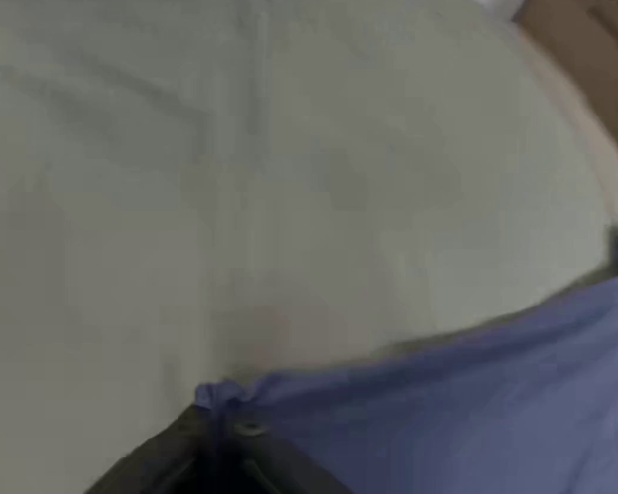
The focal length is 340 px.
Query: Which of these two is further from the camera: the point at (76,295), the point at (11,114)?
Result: point at (11,114)
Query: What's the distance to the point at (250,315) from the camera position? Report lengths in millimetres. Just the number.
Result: 130
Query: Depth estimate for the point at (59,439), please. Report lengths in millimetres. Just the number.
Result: 85
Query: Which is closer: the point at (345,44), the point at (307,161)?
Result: point at (307,161)
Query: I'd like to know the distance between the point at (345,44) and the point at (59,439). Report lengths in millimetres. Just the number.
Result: 315
